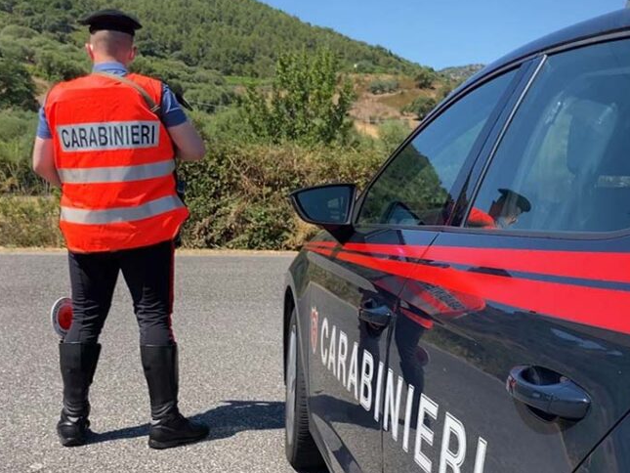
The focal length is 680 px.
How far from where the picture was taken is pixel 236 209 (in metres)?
11.5

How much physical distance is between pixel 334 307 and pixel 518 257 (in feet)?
3.89

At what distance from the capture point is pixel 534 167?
65.5 inches

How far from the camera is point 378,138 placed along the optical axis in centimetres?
1856

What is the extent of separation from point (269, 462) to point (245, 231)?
27.3ft

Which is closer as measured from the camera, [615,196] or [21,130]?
[615,196]

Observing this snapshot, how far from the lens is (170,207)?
3.47m

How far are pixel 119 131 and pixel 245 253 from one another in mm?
8041

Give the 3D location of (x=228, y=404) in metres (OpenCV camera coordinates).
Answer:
(-0.54, 1.05, 4.26)

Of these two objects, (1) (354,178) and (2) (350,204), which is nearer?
(2) (350,204)

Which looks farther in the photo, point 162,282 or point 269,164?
point 269,164

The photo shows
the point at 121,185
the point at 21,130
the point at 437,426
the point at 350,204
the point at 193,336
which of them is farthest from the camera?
the point at 21,130

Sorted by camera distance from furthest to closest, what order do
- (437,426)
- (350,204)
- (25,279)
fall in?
(25,279)
(350,204)
(437,426)

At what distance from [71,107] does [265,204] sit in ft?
27.6

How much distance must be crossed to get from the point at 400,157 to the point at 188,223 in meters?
9.20

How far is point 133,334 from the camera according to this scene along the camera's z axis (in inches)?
229

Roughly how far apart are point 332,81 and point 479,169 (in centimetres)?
1794

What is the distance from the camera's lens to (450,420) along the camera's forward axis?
55.9 inches

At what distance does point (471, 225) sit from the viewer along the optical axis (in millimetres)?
1781

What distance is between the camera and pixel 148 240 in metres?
3.40

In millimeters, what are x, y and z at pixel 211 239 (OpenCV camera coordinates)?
(-1758, 58, 11630)

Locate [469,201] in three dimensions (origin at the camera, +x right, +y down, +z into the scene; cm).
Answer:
(42, -10, 185)

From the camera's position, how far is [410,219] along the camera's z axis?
2286 mm
